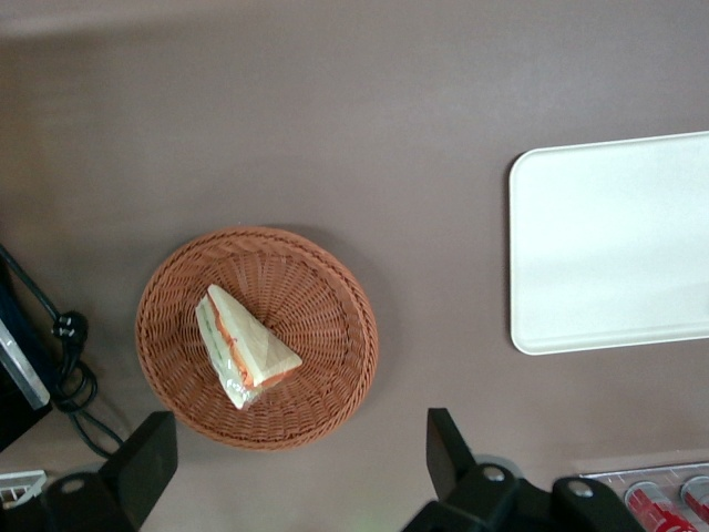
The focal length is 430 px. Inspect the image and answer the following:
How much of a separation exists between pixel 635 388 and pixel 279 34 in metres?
0.648

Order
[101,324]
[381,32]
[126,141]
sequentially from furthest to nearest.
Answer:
[101,324]
[126,141]
[381,32]

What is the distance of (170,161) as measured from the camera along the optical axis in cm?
51.4

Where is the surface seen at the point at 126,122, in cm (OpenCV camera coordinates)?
(-27.2, -17.6, 50.2)

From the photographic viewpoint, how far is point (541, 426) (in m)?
0.610

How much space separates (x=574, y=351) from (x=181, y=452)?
1.882 feet

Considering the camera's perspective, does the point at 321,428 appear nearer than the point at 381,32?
No

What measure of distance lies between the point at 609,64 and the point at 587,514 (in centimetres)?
54.4

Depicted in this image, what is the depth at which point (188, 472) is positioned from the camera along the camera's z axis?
0.632 metres

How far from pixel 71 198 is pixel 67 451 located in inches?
14.71

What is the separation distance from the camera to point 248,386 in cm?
45.4

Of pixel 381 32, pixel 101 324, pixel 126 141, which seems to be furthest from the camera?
pixel 101 324

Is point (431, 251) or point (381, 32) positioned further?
point (431, 251)

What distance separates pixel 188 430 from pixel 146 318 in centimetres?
20.1

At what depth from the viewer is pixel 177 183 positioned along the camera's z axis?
52.0cm

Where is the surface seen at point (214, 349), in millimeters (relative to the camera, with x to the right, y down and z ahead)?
(-164, 89, 492)

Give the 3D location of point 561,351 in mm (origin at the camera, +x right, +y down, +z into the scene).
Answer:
(274, 108, 576)

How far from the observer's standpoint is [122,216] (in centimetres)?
53.1

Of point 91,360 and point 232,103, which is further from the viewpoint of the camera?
point 91,360

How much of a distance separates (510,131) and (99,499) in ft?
1.707

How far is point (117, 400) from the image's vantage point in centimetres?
59.9

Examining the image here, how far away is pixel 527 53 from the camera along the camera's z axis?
0.482 metres

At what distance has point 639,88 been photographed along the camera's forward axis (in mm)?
492
